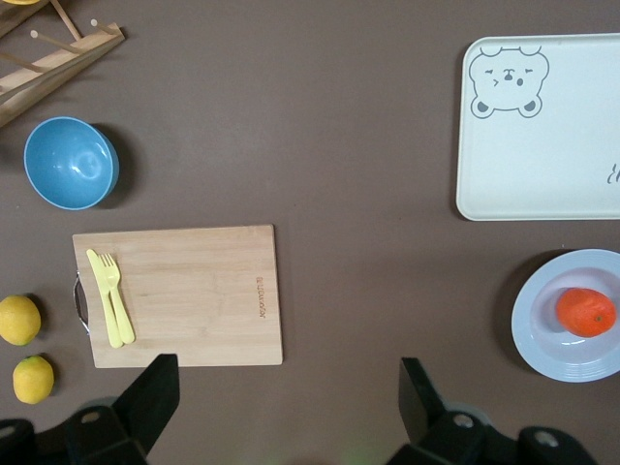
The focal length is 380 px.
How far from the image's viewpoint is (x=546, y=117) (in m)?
0.56

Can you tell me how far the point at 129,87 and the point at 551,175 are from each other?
26.14 inches

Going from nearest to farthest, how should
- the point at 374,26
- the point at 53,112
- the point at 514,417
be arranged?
the point at 374,26 < the point at 53,112 < the point at 514,417

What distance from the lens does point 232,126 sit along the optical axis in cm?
58.0

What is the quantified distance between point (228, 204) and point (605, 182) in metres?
0.59

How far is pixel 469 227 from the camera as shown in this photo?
1.951 feet

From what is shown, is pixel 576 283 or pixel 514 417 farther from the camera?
pixel 514 417

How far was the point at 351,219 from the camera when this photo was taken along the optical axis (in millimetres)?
599

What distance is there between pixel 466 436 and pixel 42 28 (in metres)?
0.75

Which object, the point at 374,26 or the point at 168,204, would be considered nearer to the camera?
the point at 374,26

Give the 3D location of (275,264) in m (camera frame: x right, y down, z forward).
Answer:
(-0.060, 0.045, 0.605)

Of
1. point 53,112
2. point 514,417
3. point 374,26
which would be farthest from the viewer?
point 514,417

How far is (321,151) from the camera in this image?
58.2 centimetres

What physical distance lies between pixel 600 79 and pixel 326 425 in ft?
2.30

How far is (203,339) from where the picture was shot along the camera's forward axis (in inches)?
24.91

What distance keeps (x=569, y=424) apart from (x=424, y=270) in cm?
38.5

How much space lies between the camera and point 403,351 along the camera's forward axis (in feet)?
2.09

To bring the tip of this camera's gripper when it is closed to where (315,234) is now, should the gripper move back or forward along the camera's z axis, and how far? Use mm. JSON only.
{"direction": "forward", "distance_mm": 442}

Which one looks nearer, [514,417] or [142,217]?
[142,217]

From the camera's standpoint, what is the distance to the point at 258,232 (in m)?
0.59

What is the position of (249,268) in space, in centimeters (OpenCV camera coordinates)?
(-10.3, 5.2, 60.7)

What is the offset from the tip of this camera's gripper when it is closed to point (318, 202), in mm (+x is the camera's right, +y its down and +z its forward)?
(19, -116, 432)

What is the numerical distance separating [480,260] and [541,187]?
0.467 feet

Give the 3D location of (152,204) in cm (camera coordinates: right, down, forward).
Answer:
(-26.0, -5.2, 60.7)

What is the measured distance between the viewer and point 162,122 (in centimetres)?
58.3

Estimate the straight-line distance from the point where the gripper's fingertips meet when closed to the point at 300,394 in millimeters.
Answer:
539

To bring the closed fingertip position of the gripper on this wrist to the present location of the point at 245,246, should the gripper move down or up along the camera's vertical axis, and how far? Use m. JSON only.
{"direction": "up", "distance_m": 0.047}
